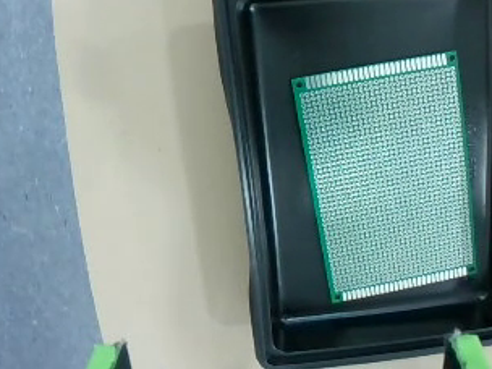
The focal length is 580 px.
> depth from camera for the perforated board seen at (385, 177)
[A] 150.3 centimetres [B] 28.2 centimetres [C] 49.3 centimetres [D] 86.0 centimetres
B
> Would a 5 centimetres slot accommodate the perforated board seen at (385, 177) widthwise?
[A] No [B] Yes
A
